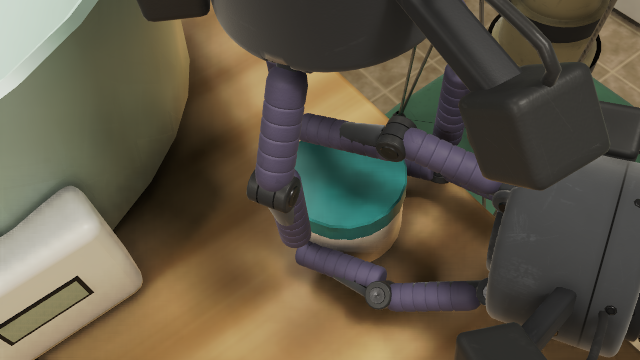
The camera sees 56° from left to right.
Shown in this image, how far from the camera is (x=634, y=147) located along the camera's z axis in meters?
0.24

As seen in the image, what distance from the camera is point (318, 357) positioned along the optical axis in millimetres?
305

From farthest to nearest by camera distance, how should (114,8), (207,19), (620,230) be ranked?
(207,19)
(114,8)
(620,230)

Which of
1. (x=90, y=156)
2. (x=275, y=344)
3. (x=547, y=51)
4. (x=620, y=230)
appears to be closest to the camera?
(x=547, y=51)

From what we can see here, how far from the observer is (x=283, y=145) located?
201 mm

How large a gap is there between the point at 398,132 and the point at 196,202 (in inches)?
6.13

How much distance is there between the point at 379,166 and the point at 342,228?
4.0 centimetres

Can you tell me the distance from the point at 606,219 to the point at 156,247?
0.778 feet

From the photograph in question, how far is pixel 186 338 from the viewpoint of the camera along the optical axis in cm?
31.5

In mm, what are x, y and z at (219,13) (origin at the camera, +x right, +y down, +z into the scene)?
(-32, -52, 188)

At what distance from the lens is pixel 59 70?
9.68 inches

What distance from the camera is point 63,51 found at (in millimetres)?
243

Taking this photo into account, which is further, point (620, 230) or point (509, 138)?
point (620, 230)

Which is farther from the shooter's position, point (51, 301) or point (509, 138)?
point (51, 301)

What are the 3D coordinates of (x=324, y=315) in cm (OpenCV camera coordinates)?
(0.2, 7.2, 31.7)

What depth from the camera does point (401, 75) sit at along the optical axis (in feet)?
4.98

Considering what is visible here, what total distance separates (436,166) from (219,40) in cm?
24.0

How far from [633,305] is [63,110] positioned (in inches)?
9.51

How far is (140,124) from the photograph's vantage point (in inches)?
12.61

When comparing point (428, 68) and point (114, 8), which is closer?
point (114, 8)

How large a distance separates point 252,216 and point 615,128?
7.79 inches

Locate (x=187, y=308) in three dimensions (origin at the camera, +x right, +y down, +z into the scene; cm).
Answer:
(-7.2, 7.0, 32.4)

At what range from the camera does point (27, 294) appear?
27.1 cm
